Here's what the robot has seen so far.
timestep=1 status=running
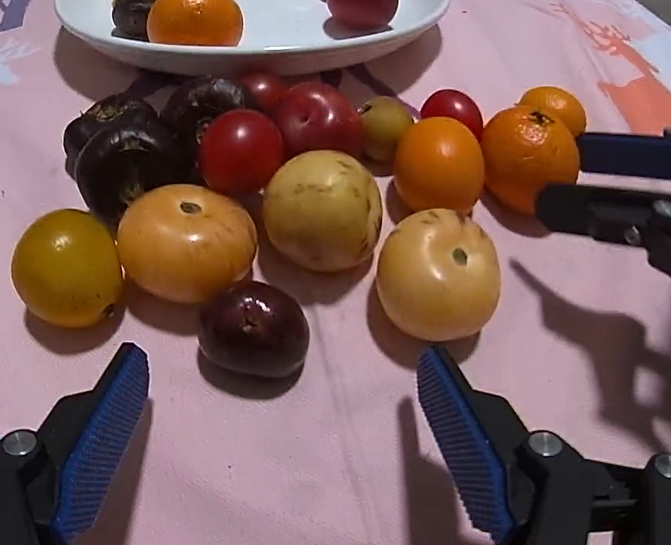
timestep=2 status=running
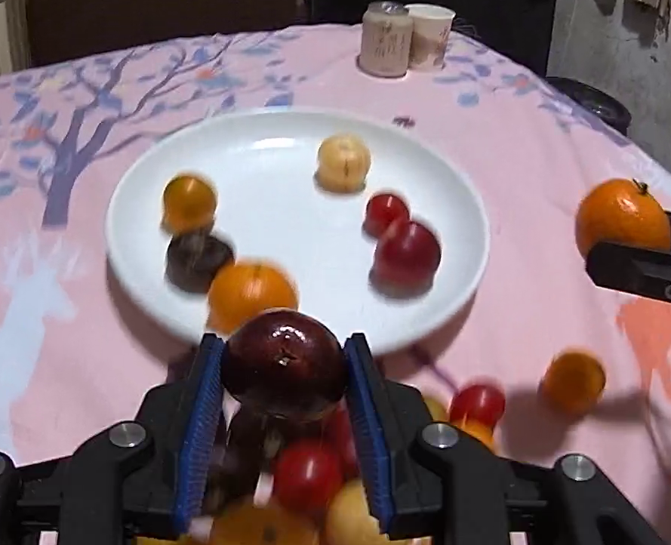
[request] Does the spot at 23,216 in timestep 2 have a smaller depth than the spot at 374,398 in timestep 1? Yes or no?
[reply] No.
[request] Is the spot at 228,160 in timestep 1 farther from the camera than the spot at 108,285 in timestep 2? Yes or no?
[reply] No.
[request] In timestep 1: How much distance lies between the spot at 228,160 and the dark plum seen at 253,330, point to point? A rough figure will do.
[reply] 6 centimeters.
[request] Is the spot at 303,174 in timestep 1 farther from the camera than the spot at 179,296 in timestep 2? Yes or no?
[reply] No.
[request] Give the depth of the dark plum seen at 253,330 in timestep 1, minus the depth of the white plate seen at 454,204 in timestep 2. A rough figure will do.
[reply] -21 centimeters.
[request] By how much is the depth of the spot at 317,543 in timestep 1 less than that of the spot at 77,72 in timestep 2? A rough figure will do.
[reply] 42 centimeters.
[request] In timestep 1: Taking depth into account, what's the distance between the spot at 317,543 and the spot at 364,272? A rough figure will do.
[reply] 9 centimeters.
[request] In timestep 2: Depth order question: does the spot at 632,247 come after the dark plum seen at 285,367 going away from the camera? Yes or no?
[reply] Yes.
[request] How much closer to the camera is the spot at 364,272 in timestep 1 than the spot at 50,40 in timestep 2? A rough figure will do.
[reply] 86 centimeters.
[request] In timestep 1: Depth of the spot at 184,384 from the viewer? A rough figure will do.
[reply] 13 centimeters.
